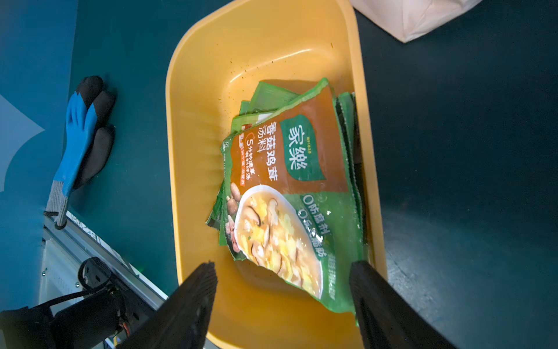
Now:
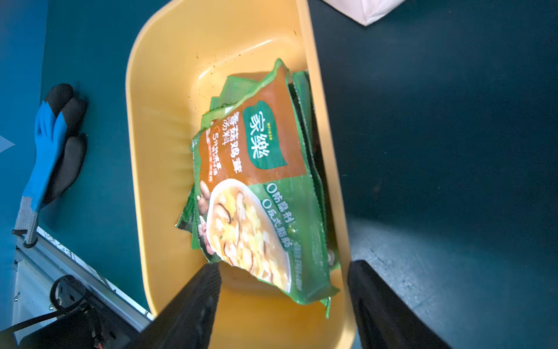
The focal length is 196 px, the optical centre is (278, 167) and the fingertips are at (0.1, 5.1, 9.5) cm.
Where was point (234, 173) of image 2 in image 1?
[269, 180]
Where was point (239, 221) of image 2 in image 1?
[270, 226]
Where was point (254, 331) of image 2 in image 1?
[280, 329]
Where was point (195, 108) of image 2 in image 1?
[224, 110]
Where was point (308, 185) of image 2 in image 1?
[348, 203]
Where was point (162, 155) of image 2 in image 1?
[195, 155]
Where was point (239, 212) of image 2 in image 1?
[271, 217]
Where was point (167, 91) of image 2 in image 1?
[200, 94]
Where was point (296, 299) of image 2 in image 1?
[328, 306]
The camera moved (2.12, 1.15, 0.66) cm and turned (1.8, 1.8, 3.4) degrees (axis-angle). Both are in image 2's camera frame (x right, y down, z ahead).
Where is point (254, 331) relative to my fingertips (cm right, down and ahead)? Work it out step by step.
Match in image 1: (280, 329)
Lens distortion: small
With the camera's turn undone = (280, 329) rotated by (-1.8, -1.8, -3.4) degrees = (284, 339)
Shift in x = 284 - 254 = 30 px
Pixels from centre = 284 - 278 = 6 px
Depth = (focal length · move right - pixels from centre · move ahead) / shift = (196 · 2.12 - 6 · 0.66) / 30 = (415.52 - 3.96) / 30 = 411.56 / 30 = 13.7 cm
Right of the camera ≈ -1.7 cm
Down from the camera ≈ 10.8 cm
Offset = (right, down, depth) - fingertips = (-1.7, 10.8, 13.7) - (0.1, 5.1, 9.5) = (-1.8, 5.7, 4.2) cm
Is that point where the fingertips would close? no
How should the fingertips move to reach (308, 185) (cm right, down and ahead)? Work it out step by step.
Match in image 1: (348, 203)
Lens distortion: small
With the camera's turn undone = (348, 203) rotated by (-1.8, -1.8, -3.4) degrees = (344, 205)
Shift in x = 344 - 308 = 36 px
Pixels from centre = 344 - 278 = 66 px
Depth = (focal length · move right - pixels from centre · move ahead) / shift = (196 · 2.12 - 66 · 0.66) / 36 = (415.52 - 43.56) / 36 = 371.96 / 36 = 10.3 cm
Right of the camera = (x - centre x) · depth / focal length = (308 - 278) · 10.3 / 196 = 1.6 cm
Down from the camera = (y - centre y) · depth / focal length = (185 - 167) · 10.3 / 196 = 0.9 cm
Offset = (right, down, depth) - fingertips = (1.6, 0.9, 10.3) - (0.1, 5.1, 9.5) = (1.5, -4.2, 0.8) cm
Is that point where the fingertips would close? no
